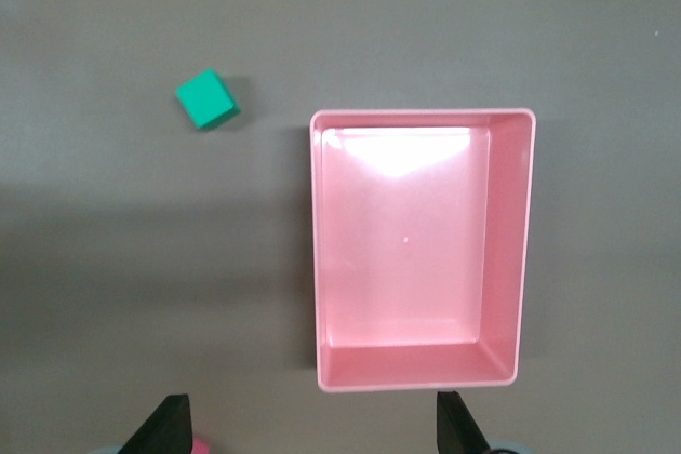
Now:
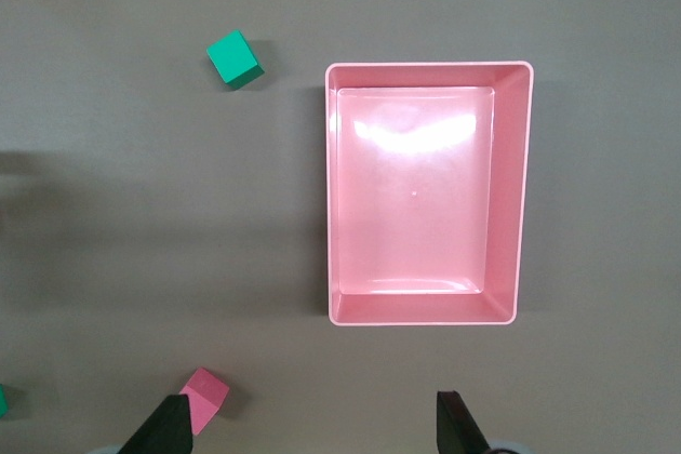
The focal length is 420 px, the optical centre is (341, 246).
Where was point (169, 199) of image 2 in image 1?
[137, 250]
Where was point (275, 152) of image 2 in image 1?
[254, 199]
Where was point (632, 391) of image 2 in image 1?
[632, 435]
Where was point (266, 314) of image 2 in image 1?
[248, 369]
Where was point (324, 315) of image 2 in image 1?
[312, 370]
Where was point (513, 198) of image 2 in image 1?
[514, 250]
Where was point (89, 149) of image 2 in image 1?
[44, 197]
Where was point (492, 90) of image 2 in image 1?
[488, 131]
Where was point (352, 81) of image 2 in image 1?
[339, 125]
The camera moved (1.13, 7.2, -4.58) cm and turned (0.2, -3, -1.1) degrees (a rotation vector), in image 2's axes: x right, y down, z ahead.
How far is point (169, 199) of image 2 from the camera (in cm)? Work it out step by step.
Same point in image 1: (137, 250)
Lens distortion: small
Without the rotation = (137, 250) rotated by (-0.2, 3, 1.1) degrees = (163, 248)
Shift in y = 248 - 199 = 49 px
Pixels from centre = 248 - 246 = 2 px
Depth = (focal length * move down - pixels from centre * move ahead) / shift = (420 * 7.2 - 2 * (-4.58)) / 49 = (3024 - (-9.16)) / 49 = 3033.16 / 49 = 61.9 cm
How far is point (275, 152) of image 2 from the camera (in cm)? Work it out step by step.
Same point in image 1: (254, 199)
Lens distortion: small
Without the rotation = (254, 199) rotated by (-0.2, 3, 1.1) degrees = (278, 199)
Shift in y = 199 - 152 = 47 px
Pixels from centre = 199 - 246 = -47 px
Depth = (focal length * move down - pixels from centre * move ahead) / shift = (420 * 7.2 - (-47) * (-4.58)) / 47 = (3024 - 215.26) / 47 = 2808.74 / 47 = 59.8 cm
